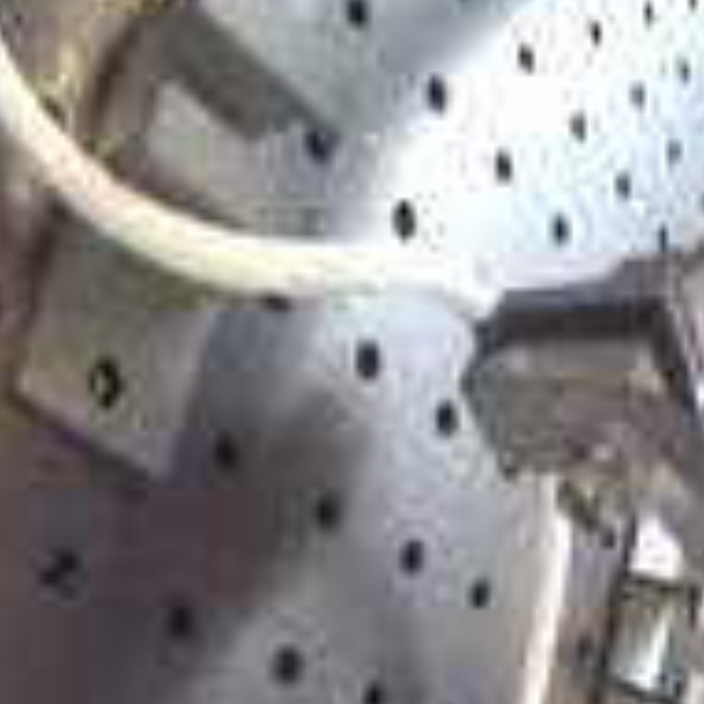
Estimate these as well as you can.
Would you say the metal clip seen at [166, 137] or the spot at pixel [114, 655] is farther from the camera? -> The farther one is the spot at pixel [114, 655].
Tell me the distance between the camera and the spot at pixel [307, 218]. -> That's 11.8 cm.
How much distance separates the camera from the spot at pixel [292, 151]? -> It's about 14.8 cm away.
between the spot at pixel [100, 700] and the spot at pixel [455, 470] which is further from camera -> Farther: the spot at pixel [455, 470]
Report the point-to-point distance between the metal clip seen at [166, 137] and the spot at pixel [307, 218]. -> I'd say 2.5 cm.
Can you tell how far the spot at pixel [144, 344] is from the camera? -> It's 12.6 cm away.
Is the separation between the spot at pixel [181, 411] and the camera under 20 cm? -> yep
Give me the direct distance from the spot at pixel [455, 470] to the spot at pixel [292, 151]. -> Just about 6.7 cm.
